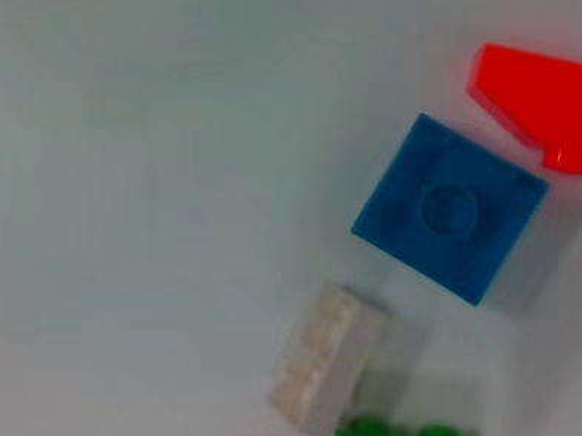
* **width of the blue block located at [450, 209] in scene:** 3.2 cm
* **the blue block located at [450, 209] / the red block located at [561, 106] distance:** 3.3 cm
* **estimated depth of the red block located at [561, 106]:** 20.2 cm
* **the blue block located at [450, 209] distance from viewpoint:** 20.6 cm
